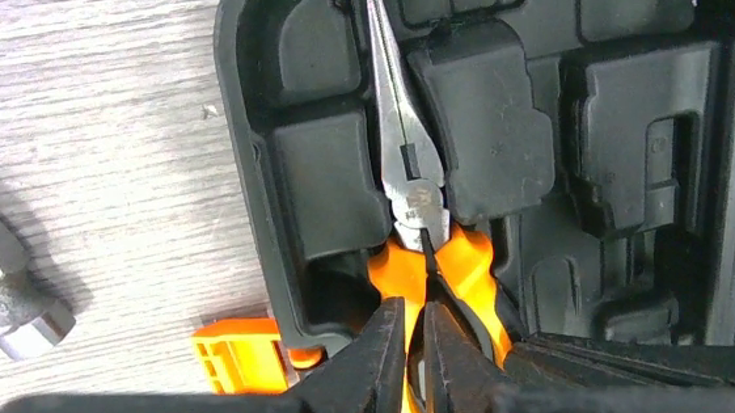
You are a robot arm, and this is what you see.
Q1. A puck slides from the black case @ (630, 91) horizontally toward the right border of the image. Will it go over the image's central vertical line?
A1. no

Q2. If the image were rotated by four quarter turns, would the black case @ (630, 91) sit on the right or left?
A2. right

